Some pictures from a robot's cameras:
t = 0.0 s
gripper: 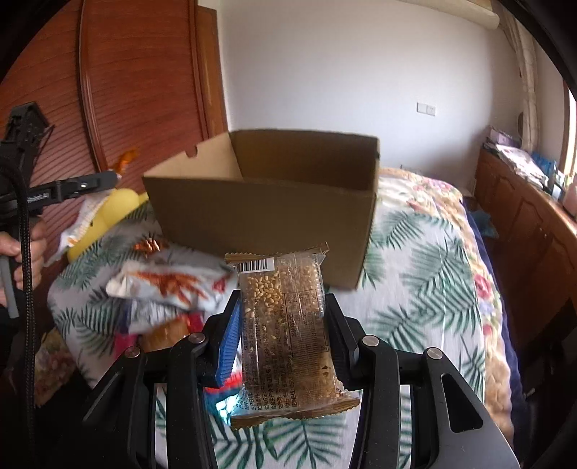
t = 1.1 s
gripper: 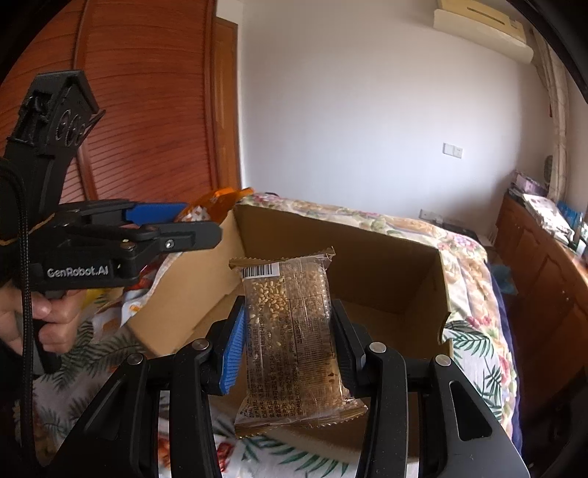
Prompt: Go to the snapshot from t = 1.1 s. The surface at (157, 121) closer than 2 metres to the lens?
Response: Yes

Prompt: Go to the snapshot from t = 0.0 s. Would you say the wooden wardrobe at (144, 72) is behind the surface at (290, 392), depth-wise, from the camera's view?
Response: Yes

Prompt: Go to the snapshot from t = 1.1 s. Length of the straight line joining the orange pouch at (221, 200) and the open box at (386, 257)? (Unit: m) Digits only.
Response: 0.212

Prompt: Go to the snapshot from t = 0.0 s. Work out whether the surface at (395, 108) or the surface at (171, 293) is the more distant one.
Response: surface at (395, 108)

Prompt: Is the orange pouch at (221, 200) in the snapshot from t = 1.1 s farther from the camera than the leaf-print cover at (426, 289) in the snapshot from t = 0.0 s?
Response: No

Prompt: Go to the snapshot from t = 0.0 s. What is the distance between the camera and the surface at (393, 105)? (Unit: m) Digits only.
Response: 1.454

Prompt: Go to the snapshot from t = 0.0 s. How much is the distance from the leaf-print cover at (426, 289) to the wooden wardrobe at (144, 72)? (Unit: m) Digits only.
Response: 1.260

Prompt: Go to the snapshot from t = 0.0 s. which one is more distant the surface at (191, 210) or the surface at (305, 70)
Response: surface at (305, 70)

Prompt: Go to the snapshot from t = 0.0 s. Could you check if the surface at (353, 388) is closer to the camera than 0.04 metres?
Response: No

